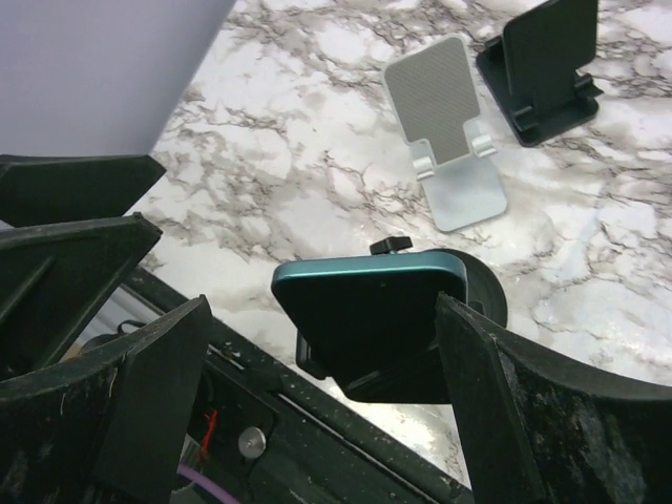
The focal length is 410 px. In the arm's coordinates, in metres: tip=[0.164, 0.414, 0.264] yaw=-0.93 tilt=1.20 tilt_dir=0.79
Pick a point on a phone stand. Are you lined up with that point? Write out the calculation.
Phone stand: pixel (528, 65)
Where the gripper would land if lowered straight down: (434, 351)
Gap right in the picture ~ 0.104 m
Gap up in the picture ~ 0.210 m
Picture right, in the arm's axes = (cos(yaw), sin(yaw)) = (cos(-0.93), sin(-0.93)) = (0.598, -0.802)
Picture up, in the arm's axes = (-sin(yaw), cos(yaw)) = (0.802, 0.598)
Move = gap right * picture right + gap up * picture up = 0.104 * (0.598, -0.802) + 0.210 * (0.802, 0.598) = (0.231, 0.042) m
New position = tip + move = (0.164, 0.414) + (0.231, 0.042) = (0.395, 0.456) m
Length of the move = sqrt(0.231**2 + 0.042**2) = 0.235 m
Lined up (within 0.02 m)? 0.235 >= 0.02, so no
